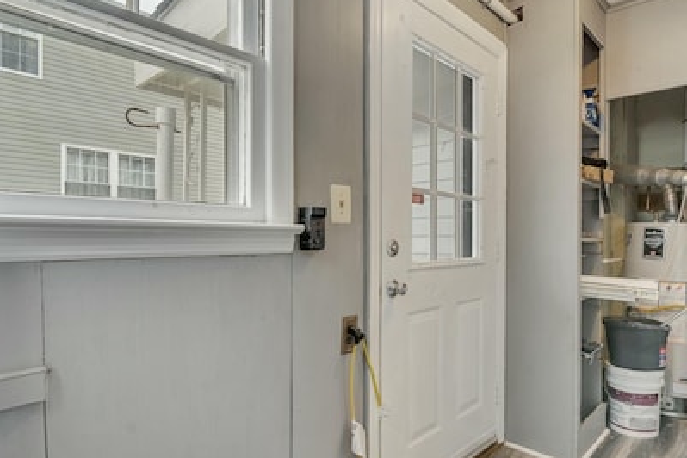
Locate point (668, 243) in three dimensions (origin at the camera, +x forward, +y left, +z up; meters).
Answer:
(2.39, -2.07, -0.09)

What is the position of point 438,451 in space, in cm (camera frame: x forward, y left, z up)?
(188, -45, -102)

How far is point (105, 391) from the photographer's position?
1.07 metres

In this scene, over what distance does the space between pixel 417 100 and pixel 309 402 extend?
4.26ft

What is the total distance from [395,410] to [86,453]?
1.05 meters

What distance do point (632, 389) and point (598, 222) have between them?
39.2 inches

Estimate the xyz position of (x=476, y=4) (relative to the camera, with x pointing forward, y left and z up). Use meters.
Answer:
(2.10, -0.69, 1.14)

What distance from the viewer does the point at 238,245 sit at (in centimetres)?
124

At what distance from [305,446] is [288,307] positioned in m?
0.47

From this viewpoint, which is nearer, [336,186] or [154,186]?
[154,186]

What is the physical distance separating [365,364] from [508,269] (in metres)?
1.11

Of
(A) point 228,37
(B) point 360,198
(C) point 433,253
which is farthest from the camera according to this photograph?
(C) point 433,253

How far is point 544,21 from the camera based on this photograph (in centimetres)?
212

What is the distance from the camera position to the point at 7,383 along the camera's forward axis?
37.6 inches

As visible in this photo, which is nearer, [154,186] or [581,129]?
[154,186]

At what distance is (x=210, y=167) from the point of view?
131 centimetres

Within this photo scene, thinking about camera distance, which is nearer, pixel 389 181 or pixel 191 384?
pixel 191 384

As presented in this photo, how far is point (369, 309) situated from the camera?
161 cm

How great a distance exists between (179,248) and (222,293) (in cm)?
18

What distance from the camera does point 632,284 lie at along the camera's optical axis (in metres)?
1.98

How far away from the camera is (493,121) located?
2.19 metres

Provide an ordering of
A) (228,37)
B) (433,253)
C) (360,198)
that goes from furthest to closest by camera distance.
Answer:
(433,253) > (360,198) > (228,37)

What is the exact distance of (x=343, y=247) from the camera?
1542mm
